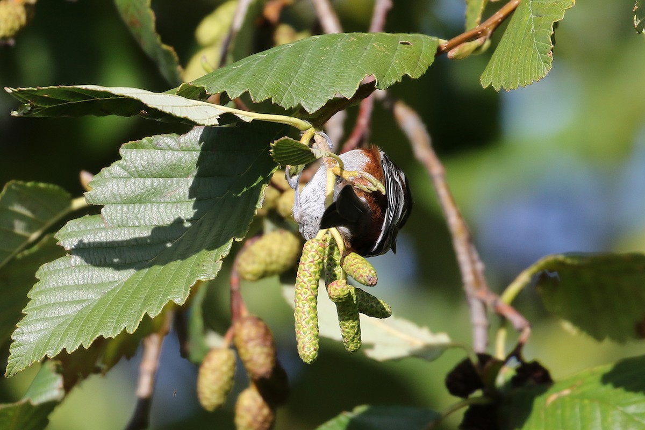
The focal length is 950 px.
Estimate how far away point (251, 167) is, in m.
0.346
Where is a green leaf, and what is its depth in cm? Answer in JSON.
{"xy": [131, 106], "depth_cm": 31.0}
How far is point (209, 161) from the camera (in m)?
0.348
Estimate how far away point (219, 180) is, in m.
0.348
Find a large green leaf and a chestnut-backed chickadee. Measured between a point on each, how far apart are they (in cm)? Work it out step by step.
Large green leaf: at (145, 235), depth ≈ 34.6 cm
Chestnut-backed chickadee: at (357, 204), depth ≈ 30.5 cm
Difference across the image ≈ 7.6 cm
Depth difference = 34.6 - 30.5 = 4.1 cm
Straight-line distance = sqrt(difference across the image^2 + depth difference^2) = sqrt(7.6^2 + 4.1^2) = 8.6 cm
